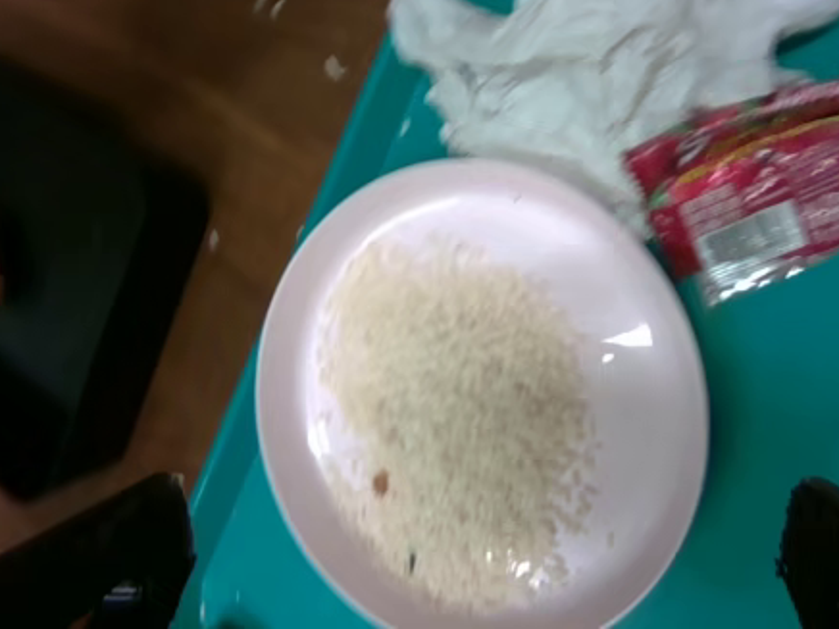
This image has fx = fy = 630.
**Does the red wrapper located at (x=791, y=168) appear on the left or right relative to the tool tip? Reply in plain English.**
The red wrapper located at (x=791, y=168)? right.

**Along the approach axis only, how far from the fingertips to the red wrapper located at (x=791, y=168)? Reply in plain English.**
Still 121 millimeters.

